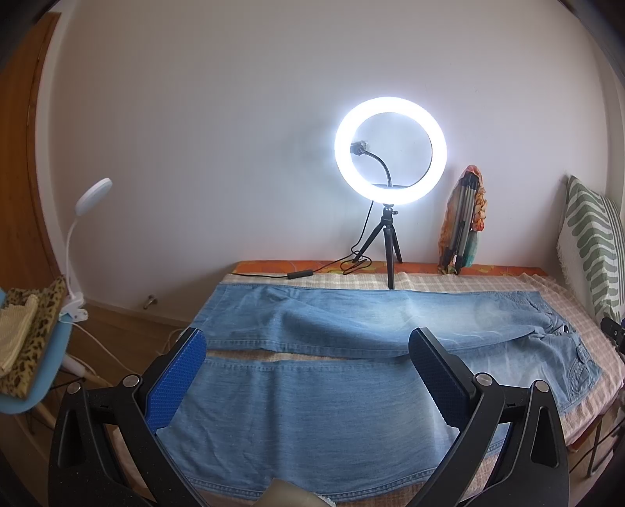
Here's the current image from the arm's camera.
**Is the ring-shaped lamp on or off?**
On, glowing bright white

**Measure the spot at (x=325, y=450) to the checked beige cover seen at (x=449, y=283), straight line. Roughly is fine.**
I get 22 in.

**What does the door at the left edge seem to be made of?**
It seems to be made of wood.

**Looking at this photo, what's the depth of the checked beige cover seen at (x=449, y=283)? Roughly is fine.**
The depth is 24 in.

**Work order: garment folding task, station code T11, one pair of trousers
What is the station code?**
T11

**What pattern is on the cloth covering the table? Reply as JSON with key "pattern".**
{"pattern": "checked"}

